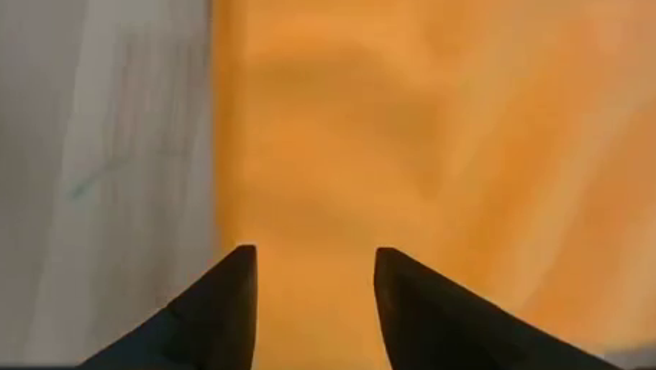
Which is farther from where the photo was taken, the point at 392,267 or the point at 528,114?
the point at 528,114

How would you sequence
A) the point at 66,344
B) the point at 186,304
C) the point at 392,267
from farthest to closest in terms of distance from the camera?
the point at 66,344
the point at 392,267
the point at 186,304

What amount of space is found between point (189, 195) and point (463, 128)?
11.8 cm

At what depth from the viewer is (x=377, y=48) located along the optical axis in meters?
0.198

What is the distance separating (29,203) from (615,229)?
0.245 metres

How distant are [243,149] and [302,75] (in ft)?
0.127

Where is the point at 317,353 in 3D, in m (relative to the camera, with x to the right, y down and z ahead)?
(-0.004, 0.063, 0.176)

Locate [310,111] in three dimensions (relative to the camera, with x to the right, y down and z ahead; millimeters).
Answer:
(-8, -29, 188)

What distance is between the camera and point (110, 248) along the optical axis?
0.545 feet

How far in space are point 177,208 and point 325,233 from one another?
58 millimetres

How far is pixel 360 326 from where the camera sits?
0.185m

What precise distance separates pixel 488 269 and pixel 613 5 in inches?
5.51

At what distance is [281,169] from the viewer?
18.3 cm

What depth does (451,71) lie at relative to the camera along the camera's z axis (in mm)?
206

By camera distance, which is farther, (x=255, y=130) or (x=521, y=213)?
(x=521, y=213)

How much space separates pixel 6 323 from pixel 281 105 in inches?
5.05

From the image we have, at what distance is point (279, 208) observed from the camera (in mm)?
182

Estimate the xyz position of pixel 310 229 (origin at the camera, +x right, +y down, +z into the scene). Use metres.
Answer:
(-0.007, 0.018, 0.185)

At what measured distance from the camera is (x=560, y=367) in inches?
2.38

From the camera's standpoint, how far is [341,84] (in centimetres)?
19.3

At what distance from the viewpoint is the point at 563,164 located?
0.712 ft

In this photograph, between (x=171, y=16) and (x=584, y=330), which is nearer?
(x=171, y=16)

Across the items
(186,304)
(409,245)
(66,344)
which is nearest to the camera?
(186,304)
